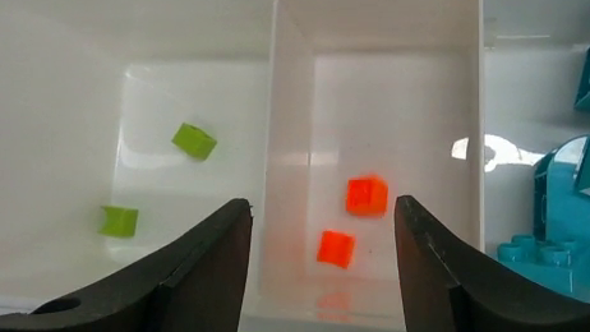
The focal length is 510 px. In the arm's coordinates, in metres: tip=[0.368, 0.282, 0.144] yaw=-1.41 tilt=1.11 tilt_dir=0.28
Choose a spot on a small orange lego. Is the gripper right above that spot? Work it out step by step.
Small orange lego: pixel (367, 197)
Going straight down, the gripper lands at: (384, 228)
Offset right in the image ~ -0.009 m
Offset up in the image ~ 0.016 m
Image right, in the arm's axes = (cos(yaw), sin(yaw)) = (cos(-1.41), sin(-1.41)) = (0.160, -0.987)
Image up, in the arm's axes = (-sin(yaw), cos(yaw)) = (0.987, 0.160)
Move = offset right * image right + offset up * image up = -0.009 * (0.160, -0.987) + 0.016 * (0.987, 0.160) = (0.014, 0.011) m
Target = tip + move = (0.368, 0.282) + (0.014, 0.011) = (0.382, 0.293) m
Length of the move = sqrt(0.014**2 + 0.011**2) = 0.018 m
Lined up (within 0.02 m)? 0.018 < 0.02, so yes
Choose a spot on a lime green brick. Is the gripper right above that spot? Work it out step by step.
Lime green brick: pixel (188, 138)
Going straight down, the gripper lands at: (384, 228)
Offset right in the image ~ -0.103 m
Offset up in the image ~ 0.049 m
Image right, in the arm's axes = (cos(yaw), sin(yaw)) = (cos(-1.41), sin(-1.41)) = (0.160, -0.987)
Image up, in the arm's axes = (-sin(yaw), cos(yaw)) = (0.987, 0.160)
Move = offset right * image right + offset up * image up = -0.103 * (0.160, -0.987) + 0.049 * (0.987, 0.160) = (0.032, 0.110) m
Target = tip + move = (0.368, 0.282) + (0.032, 0.110) = (0.400, 0.392) m
Length of the move = sqrt(0.032**2 + 0.110**2) = 0.115 m
Lined up (within 0.02 m)? 0.115 >= 0.02, so no
